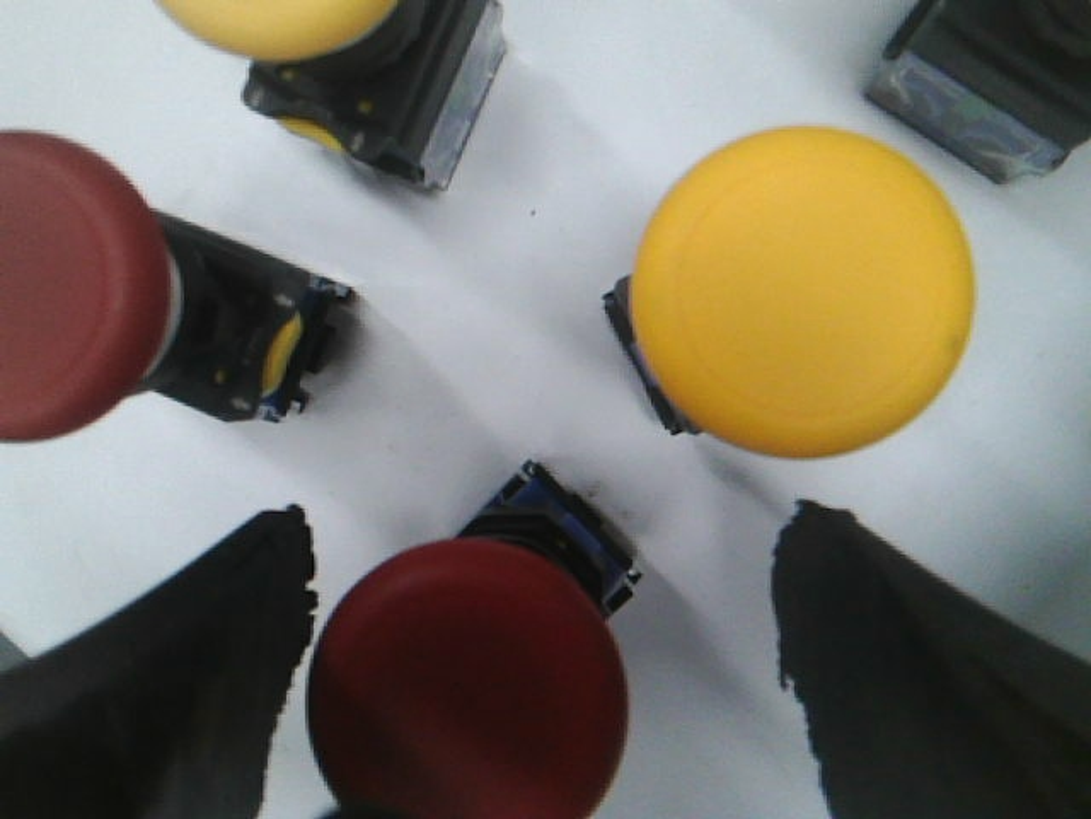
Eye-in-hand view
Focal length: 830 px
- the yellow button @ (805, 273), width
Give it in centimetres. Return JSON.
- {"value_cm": 3.8}
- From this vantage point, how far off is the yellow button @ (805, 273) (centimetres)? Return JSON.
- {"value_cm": 9.4}
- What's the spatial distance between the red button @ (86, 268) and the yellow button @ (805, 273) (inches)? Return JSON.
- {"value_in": 3.3}
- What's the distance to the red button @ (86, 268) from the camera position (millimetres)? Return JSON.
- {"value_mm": 99}
